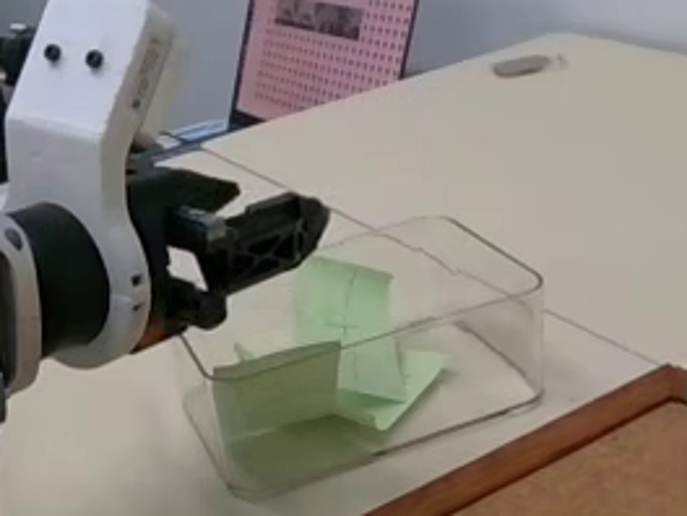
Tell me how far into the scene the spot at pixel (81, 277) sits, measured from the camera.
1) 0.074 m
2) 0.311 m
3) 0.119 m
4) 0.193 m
2
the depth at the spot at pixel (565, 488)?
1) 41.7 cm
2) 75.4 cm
1
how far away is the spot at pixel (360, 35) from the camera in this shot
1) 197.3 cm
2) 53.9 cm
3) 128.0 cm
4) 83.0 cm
3
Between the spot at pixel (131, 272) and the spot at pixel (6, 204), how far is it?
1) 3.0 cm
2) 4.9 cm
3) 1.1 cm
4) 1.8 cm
2
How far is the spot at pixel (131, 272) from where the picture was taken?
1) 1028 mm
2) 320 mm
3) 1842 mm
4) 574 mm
2
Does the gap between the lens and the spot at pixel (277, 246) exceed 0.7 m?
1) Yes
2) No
2
